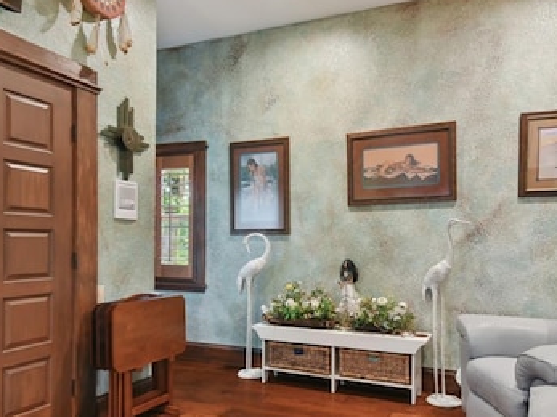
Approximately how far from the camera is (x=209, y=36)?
168 inches

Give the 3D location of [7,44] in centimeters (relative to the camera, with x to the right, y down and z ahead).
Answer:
(-132, -79, 237)

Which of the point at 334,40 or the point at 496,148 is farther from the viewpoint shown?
the point at 334,40

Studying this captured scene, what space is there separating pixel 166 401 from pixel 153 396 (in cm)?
10

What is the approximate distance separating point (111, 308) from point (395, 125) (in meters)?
2.44

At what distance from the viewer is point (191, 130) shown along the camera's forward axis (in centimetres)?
439

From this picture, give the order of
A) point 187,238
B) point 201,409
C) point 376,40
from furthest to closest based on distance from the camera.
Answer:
point 187,238 > point 376,40 > point 201,409

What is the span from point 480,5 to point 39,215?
3.25 m

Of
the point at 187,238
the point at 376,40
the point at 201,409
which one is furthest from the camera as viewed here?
the point at 187,238

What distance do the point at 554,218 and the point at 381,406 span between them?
1.78 m

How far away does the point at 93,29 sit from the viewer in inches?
111

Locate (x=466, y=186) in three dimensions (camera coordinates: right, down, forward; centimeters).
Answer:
(141, -15, 325)

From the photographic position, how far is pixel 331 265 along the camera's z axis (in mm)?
3698

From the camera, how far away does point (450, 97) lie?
3347mm

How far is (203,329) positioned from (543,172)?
3153mm

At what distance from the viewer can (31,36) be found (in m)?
2.53

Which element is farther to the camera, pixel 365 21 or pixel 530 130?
pixel 365 21

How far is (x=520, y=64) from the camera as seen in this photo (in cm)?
314

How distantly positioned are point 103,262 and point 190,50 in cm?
245

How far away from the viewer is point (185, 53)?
14.7ft

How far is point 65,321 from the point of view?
8.53ft

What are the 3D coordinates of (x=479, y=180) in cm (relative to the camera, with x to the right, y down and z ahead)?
(149, -20, 321)
